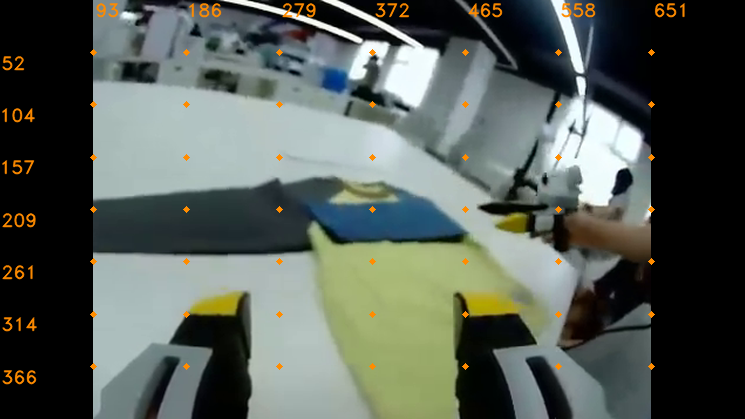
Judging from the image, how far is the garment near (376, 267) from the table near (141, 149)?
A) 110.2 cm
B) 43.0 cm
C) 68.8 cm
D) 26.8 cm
B
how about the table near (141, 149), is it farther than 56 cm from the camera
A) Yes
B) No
B
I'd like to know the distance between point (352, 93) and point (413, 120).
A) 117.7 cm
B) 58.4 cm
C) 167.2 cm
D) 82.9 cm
D
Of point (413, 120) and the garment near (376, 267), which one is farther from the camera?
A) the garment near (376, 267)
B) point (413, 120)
B
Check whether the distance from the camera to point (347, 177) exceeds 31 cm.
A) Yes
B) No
A
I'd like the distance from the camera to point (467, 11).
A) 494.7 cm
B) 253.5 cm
B
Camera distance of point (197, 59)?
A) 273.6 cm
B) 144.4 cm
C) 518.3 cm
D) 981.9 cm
B
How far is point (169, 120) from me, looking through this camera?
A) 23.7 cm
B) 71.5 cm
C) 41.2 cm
C
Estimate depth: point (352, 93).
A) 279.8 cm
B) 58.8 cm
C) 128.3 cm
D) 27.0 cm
A
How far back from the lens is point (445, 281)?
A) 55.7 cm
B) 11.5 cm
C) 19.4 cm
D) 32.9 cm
D
